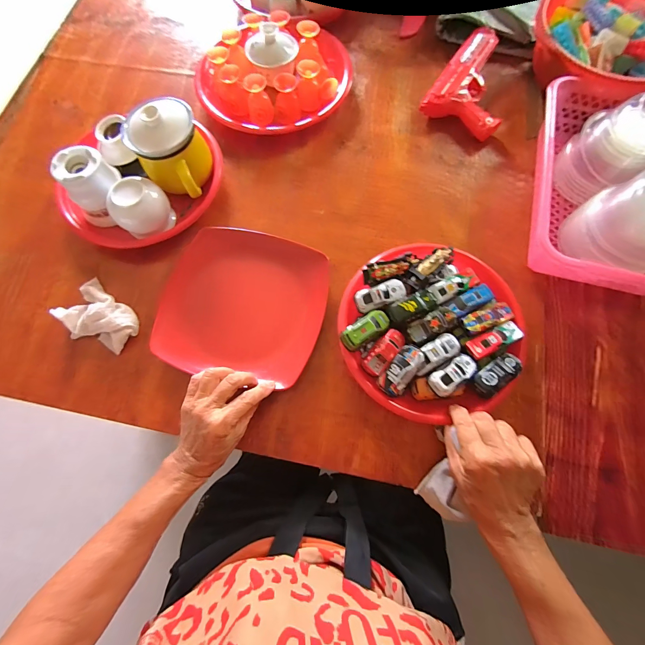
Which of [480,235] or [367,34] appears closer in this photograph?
[480,235]

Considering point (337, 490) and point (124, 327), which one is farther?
point (337, 490)

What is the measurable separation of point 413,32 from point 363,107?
19.9 centimetres

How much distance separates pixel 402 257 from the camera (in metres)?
0.419

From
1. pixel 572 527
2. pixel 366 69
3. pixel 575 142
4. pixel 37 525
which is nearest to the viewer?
pixel 572 527

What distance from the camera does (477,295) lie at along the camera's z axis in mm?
399

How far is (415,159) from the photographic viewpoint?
50.5cm

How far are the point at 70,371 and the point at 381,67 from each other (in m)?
0.694

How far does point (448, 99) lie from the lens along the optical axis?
49.5 cm

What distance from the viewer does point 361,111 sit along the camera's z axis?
1.751 feet

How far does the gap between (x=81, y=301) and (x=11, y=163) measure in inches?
12.07

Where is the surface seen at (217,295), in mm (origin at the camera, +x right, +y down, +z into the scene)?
(-144, -37, 439)

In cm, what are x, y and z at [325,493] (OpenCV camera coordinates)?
(0.5, 24.6, 46.1)

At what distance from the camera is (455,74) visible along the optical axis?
1.693 ft

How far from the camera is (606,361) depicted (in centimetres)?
40.7

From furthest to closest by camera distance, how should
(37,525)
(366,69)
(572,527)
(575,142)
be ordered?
(37,525) > (366,69) > (575,142) > (572,527)

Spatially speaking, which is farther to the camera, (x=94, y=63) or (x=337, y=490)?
(x=94, y=63)

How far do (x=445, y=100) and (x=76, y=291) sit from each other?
0.620 meters

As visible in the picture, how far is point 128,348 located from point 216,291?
137 mm

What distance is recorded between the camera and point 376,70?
1.852ft

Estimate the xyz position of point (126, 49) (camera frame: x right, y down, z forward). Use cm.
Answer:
(-36.3, -50.8, 59.0)

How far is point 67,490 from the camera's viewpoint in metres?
0.894

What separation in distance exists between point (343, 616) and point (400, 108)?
66.9 centimetres
